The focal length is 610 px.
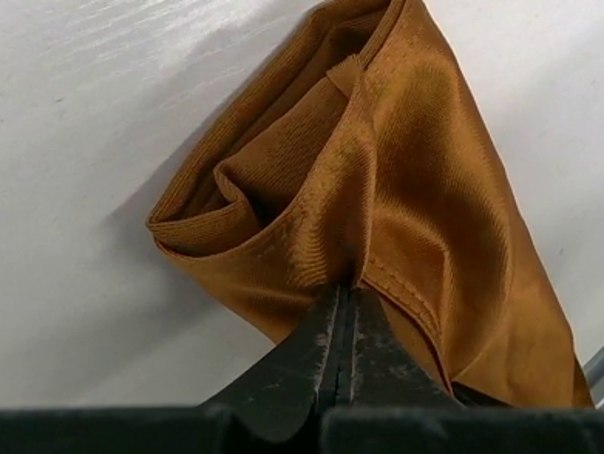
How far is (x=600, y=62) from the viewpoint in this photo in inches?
8.59

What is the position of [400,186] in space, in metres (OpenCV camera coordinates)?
(0.028, -0.011, 0.168)

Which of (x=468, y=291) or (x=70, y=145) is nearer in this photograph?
(x=70, y=145)

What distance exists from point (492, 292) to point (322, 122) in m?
0.086

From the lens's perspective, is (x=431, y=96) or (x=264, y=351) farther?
(x=264, y=351)

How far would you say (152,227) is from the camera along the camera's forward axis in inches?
5.54

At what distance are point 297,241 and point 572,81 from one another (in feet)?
0.453

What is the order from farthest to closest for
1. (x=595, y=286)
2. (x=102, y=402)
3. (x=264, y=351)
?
(x=595, y=286)
(x=264, y=351)
(x=102, y=402)

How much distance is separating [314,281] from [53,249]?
58mm

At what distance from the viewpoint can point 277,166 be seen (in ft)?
0.467

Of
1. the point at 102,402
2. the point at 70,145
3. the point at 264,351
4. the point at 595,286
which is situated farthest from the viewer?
the point at 595,286

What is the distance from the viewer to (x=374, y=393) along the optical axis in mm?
81

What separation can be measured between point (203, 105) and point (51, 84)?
0.032 m

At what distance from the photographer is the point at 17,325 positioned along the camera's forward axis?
13.9 centimetres

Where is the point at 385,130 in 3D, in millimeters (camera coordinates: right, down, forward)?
(22, -25, 155)

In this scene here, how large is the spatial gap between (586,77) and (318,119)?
131 millimetres

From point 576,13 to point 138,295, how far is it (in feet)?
0.565

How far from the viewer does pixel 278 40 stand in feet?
0.490

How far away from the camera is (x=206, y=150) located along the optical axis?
0.145 m

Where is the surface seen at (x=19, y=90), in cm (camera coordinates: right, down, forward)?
(-5.5, -2.7, 12.5)

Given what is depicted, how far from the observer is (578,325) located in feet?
0.889

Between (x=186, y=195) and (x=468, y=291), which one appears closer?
(x=186, y=195)

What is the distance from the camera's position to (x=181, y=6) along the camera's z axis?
0.135 meters
